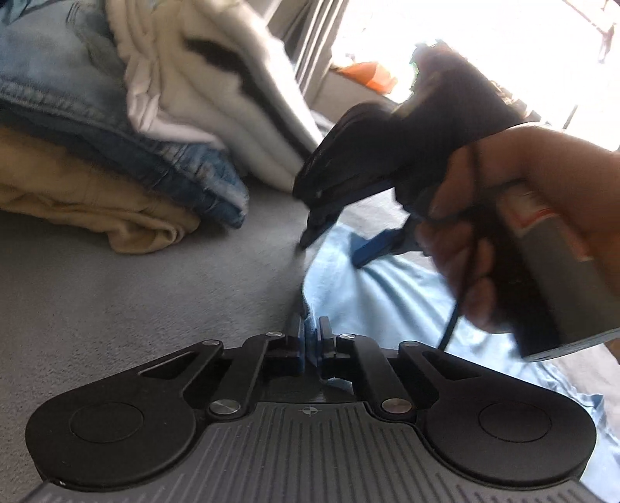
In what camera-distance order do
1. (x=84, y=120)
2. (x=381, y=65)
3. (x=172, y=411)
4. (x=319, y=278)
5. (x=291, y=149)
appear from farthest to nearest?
(x=381, y=65) → (x=291, y=149) → (x=319, y=278) → (x=84, y=120) → (x=172, y=411)

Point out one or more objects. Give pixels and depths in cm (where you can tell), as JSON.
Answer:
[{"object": "black band", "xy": [259, 96]}, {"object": "beige garment", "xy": [78, 194], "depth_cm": 13.6}, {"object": "bright window", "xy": [465, 39]}, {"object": "light blue garment", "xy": [388, 302], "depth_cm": 23.7}]

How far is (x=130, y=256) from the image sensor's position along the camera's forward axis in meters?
0.167

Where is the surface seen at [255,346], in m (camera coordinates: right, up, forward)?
(-0.020, -0.032, 0.097)

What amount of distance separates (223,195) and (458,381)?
0.630ft

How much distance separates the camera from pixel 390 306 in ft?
0.769

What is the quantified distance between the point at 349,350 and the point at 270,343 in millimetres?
30

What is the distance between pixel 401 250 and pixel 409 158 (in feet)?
0.317

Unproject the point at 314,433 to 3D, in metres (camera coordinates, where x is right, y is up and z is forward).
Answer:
(0.000, -0.037, 0.052)

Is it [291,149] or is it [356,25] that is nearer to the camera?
[291,149]

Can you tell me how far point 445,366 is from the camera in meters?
0.083

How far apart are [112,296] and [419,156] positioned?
19.1 cm

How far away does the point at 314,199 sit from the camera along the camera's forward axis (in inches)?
7.98

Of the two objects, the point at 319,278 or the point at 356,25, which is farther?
the point at 356,25

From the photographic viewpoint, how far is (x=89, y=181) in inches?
5.48

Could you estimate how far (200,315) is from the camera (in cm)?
16.1

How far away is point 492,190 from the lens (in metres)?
0.107

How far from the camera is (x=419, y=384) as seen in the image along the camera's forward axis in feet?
0.258
